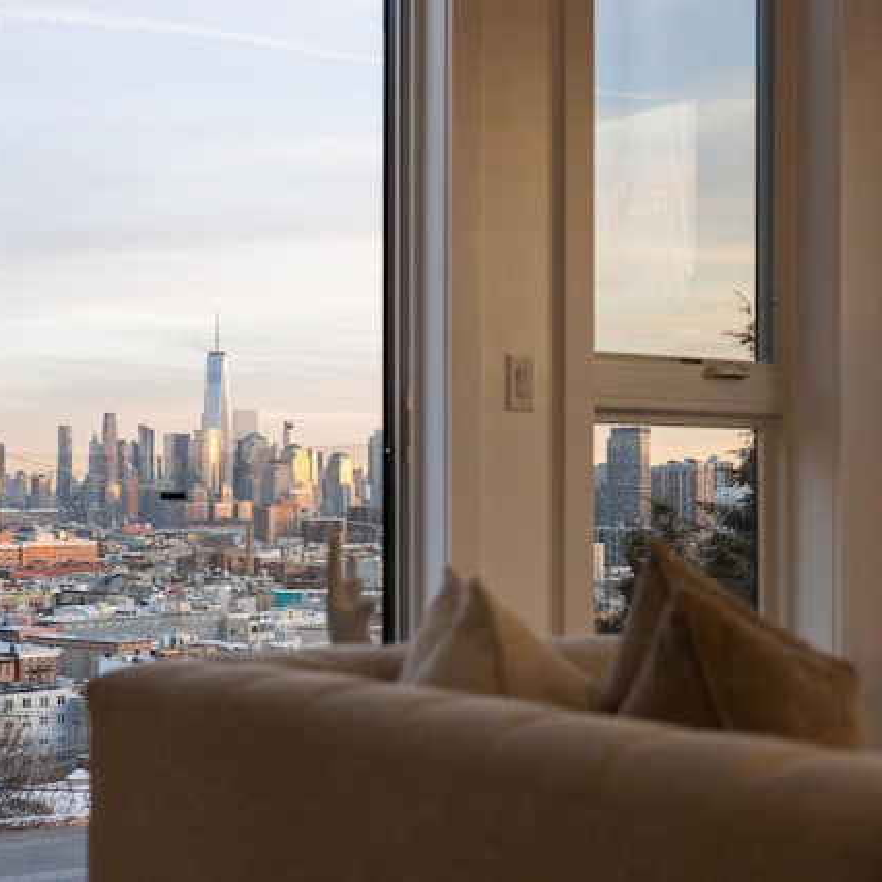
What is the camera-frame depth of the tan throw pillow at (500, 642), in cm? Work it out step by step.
Opposite edges: (404, 661), (600, 690)
Physical span parallel to the image plane ≈ 21.9 cm
Span in pixels = √((600 − 404)² + (690 − 661)²) = 198 px
Focal length ≈ 1750 px
Distance from the camera = focal length × physical span / span in pixels = 1750 × 21.9 / 198 = 193.6 cm
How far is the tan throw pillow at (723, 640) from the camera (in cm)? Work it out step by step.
Opposite edges: (610, 668), (864, 743)
Physical span parallel to the image plane ≈ 25.7 cm
Span in pixels = √((864 − 610)² + (743 − 668)²) = 265 px
Distance from the camera = focal length × physical span / span in pixels = 1750 × 25.7 / 265 = 169.7 cm
